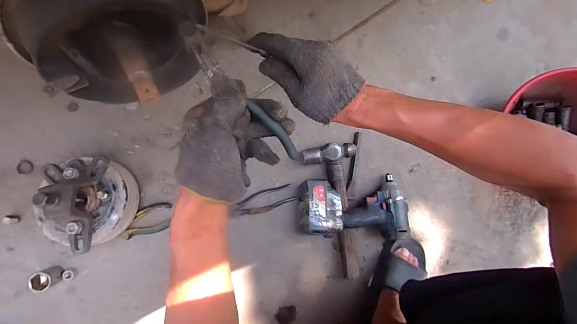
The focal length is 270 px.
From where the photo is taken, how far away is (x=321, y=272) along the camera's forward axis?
622mm

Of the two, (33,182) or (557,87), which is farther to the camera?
(557,87)

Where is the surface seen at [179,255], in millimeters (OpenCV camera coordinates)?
(-121, 103, 293)

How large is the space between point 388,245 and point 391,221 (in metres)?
0.081

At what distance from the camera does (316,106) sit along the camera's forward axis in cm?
32.5

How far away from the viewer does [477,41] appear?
0.707 m

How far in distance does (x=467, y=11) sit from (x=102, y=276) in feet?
3.559

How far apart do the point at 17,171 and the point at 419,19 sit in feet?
3.210

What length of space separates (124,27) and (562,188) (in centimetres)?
44.2

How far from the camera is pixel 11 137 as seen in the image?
21.67 inches

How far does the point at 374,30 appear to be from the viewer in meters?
0.662

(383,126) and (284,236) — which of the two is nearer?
(383,126)

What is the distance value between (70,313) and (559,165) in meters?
0.828

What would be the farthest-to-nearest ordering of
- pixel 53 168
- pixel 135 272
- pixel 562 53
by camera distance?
pixel 562 53
pixel 135 272
pixel 53 168

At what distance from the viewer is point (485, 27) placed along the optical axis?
71.2cm

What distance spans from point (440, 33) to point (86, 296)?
3.401ft

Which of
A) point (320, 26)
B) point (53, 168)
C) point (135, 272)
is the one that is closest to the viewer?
point (53, 168)

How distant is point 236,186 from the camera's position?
0.944 feet

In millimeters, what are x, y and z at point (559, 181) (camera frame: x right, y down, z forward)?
(254, 18, 248)

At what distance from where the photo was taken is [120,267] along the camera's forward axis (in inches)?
22.19

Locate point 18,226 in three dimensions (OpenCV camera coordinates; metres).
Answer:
(-0.546, 0.131, 0.536)

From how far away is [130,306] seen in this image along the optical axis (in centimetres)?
56.8

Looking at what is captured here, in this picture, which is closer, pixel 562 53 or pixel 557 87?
pixel 557 87
